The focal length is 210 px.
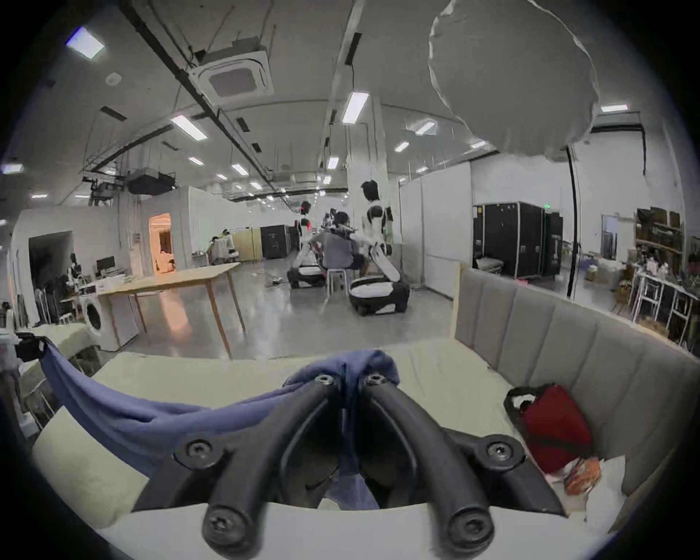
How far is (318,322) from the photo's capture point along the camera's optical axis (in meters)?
2.271

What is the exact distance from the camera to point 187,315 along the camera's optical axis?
2.651m

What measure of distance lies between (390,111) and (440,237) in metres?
5.597

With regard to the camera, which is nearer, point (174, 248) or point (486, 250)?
point (486, 250)

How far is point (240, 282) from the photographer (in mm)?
4602

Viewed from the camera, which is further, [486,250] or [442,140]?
[442,140]

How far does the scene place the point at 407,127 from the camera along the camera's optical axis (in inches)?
240.10

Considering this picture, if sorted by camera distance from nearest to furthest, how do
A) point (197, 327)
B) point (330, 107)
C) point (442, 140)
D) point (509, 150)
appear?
1. point (509, 150)
2. point (197, 327)
3. point (330, 107)
4. point (442, 140)

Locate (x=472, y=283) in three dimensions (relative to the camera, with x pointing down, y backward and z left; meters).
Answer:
(0.013, -0.774, -0.516)

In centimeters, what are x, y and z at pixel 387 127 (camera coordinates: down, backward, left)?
(-555.4, -609.0, -135.4)

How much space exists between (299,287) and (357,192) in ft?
10.613

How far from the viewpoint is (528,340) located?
18.57 inches

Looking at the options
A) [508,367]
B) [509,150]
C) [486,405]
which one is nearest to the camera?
[486,405]

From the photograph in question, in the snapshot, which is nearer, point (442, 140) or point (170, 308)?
point (170, 308)

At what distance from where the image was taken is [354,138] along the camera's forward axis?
4957 mm

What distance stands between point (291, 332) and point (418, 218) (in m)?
2.486

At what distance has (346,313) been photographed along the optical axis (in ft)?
8.168

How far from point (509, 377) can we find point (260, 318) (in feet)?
8.501

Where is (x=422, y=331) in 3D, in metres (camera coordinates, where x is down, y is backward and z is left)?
(0.495, -1.886, -0.696)

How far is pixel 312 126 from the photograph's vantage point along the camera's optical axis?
598.0 cm

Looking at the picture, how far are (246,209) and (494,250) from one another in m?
8.070

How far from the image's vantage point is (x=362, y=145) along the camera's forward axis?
197.86 inches

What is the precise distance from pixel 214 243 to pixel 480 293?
631.1 cm
